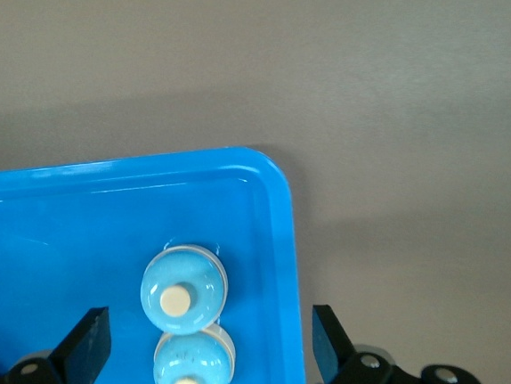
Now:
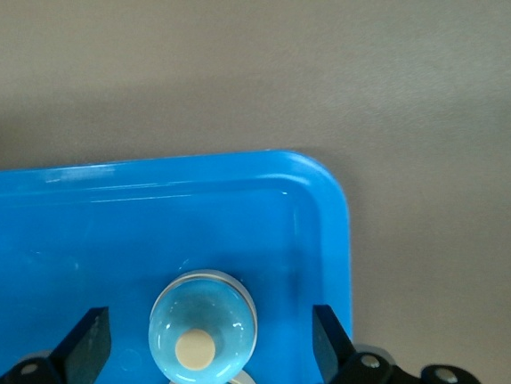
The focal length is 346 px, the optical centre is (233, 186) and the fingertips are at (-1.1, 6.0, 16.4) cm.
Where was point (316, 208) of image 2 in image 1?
[265, 192]
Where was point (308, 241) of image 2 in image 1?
[263, 221]
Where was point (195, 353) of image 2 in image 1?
[175, 303]
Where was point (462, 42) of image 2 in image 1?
[379, 58]
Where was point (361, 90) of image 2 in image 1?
[303, 98]
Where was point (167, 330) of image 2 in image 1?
[154, 289]
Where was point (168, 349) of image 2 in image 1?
[156, 304]
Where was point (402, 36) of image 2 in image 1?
[333, 55]
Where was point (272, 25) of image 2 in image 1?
[232, 48]
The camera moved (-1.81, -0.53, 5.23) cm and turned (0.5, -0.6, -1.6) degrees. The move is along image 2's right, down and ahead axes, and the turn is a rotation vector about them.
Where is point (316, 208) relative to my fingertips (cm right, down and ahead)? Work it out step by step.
Same point in image 1: (265, 192)
Lens distortion: small
Corrected for the turn = (265, 192) rotated by (-0.5, 0.6, 1.6) degrees = (268, 196)
Disparity in x = 268 − 316 = -48 px
Pixels from centre = 268 − 233 = 35 px
Depth = (focal length × move right − pixels from centre × move ahead) / disparity = (346 × (-1.81) − 35 × 5.23) / (-48) = (-626.26 − 183.05) / (-48) = -809.31 / (-48) = 16.9 cm
Right of the camera = (x − centre x) × depth / focal length = (316 − 233) × 16.9 / 346 = 4.1 cm
Down from the camera = (y − centre y) × depth / focal length = (208 − 186) × 16.9 / 346 = 1.1 cm
From the fingertips = (right, down, depth) − fingertips = (4.1, 1.1, 16.9) − (-1.1, 6.0, 16.4) = (5.2, -4.9, 0.5) cm
Would the fingertips close on that exact spot? no
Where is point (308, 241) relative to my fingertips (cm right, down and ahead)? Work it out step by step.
Same point in image 1: (263, 221)
Lens distortion: small
Corrected for the turn = (263, 221) rotated by (-0.5, 0.6, 1.6) degrees = (266, 225)
Disparity in x = 266 − 308 = -42 px
Pixels from centre = 266 − 233 = 33 px
Depth = (focal length × move right − pixels from centre × move ahead) / disparity = (346 × (-1.81) − 33 × 5.23) / (-42) = (-626.26 − 172.59) / (-42) = -798.85 / (-42) = 19.0 cm
Right of the camera = (x − centre x) × depth / focal length = (308 − 233) × 19.0 / 346 = 4.1 cm
Down from the camera = (y − centre y) × depth / focal length = (241 − 186) × 19.0 / 346 = 3.0 cm
From the fingertips = (right, down, depth) − fingertips = (4.1, 3.0, 19.0) − (-1.1, 6.0, 16.4) = (5.2, -3.0, 2.6) cm
Would the fingertips close on that exact spot? no
